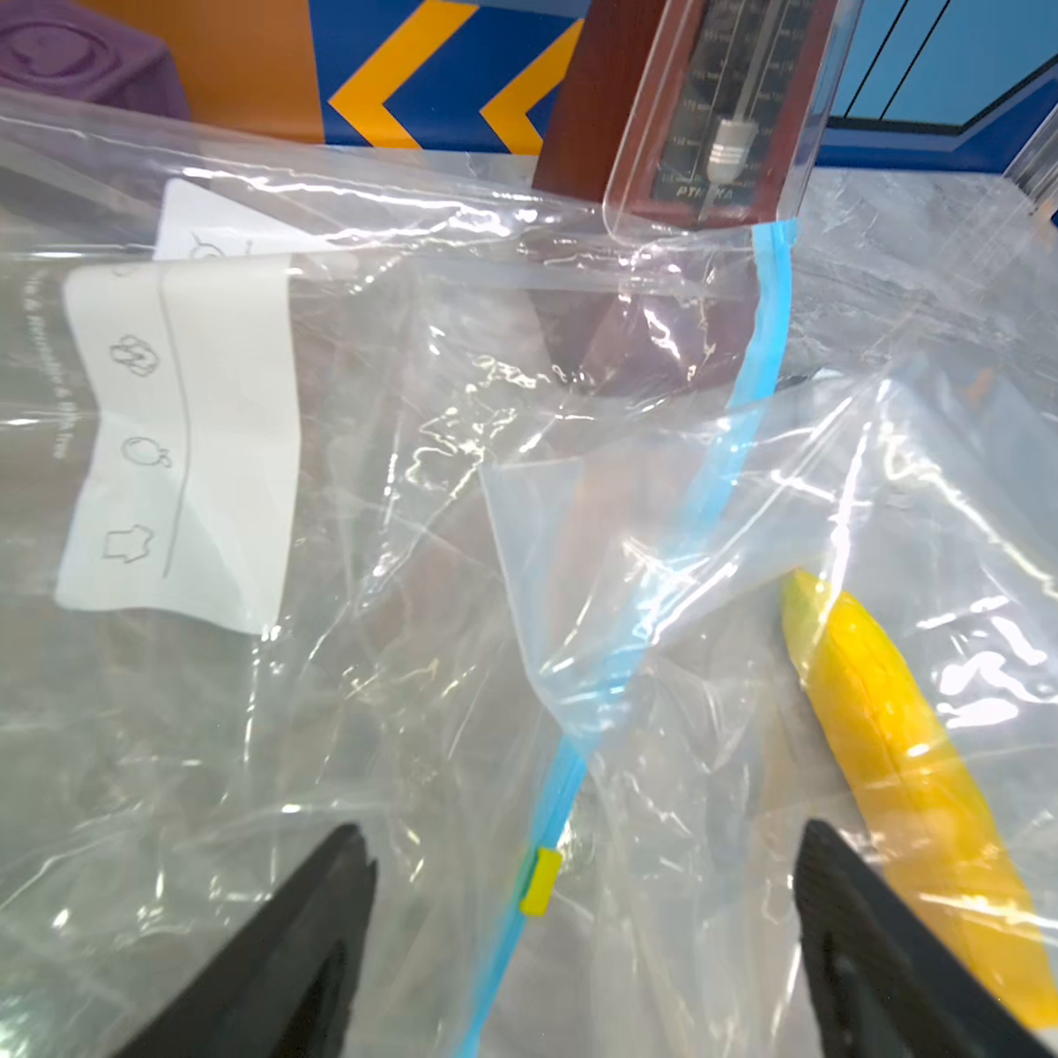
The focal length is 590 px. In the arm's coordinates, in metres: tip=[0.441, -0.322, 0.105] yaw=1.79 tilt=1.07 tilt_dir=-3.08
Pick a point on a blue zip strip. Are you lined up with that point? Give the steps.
Blue zip strip: pixel (564, 787)
Going straight down, the gripper lands at: (503, 888)
Error right in the picture ≈ 0.016 m
Error up in the picture ≈ 0.025 m
Picture right, in the arm's axes = (cos(yaw), sin(yaw)) = (cos(1.79), sin(1.79)) = (-0.217, 0.976)
Picture up, in the arm's axes = (-sin(yaw), cos(yaw)) = (-0.976, -0.217)
Move = error right · picture right + error up · picture up = 0.016 · (-0.217, 0.976) + 0.025 · (-0.976, -0.217) = (-0.028, 0.010) m
Target = tip + move = (0.441, -0.322) + (-0.028, 0.010) = (0.413, -0.312) m
Distance to move = √((-0.028)² + 0.010²) = 0.030 m
Lined up (within 0.02 m)? 0.030 ≥ 0.02, so no
